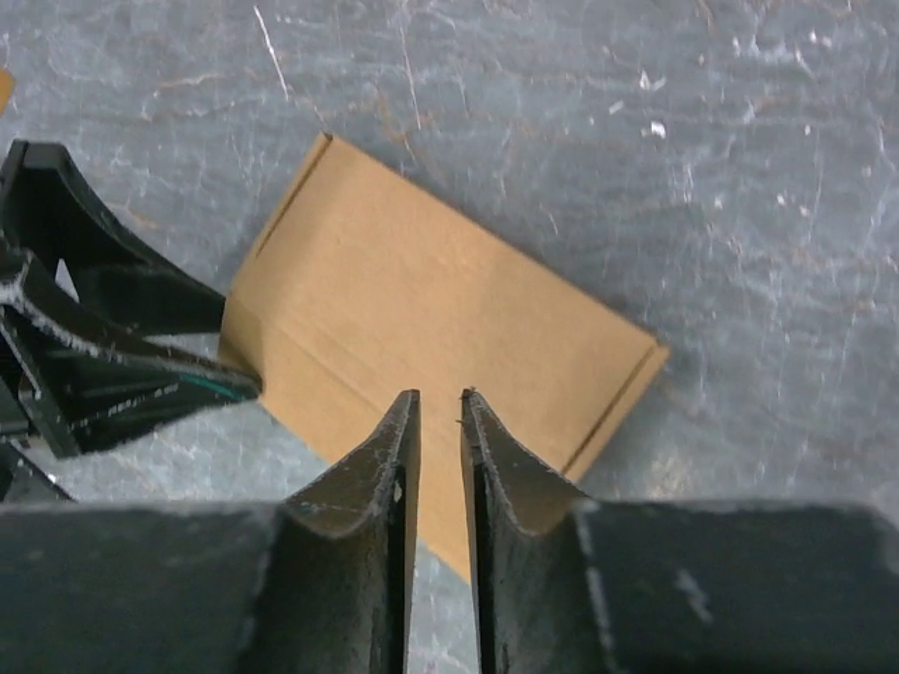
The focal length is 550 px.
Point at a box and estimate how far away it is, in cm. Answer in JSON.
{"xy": [372, 294], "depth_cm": 24.2}
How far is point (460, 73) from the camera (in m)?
0.29
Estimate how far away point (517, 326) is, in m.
0.22
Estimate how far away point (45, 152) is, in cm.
22.2
